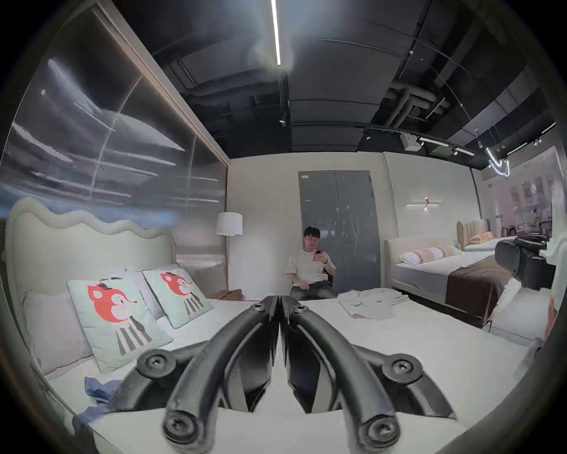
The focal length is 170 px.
Query: Okay, point (x=237, y=223) versus point (x=407, y=205): which one's closer to the camera?
1) point (x=237, y=223)
2) point (x=407, y=205)
Result: 1
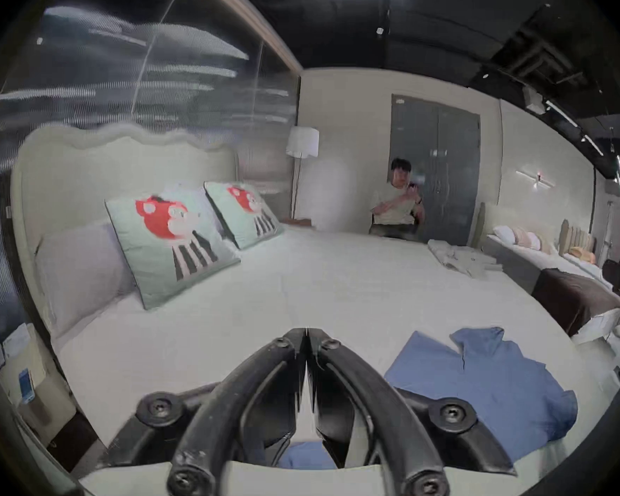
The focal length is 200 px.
Query: Okay, point (x=144, y=166) versus point (x=230, y=120): which one's closer to the camera?
1) point (x=144, y=166)
2) point (x=230, y=120)
Result: 1
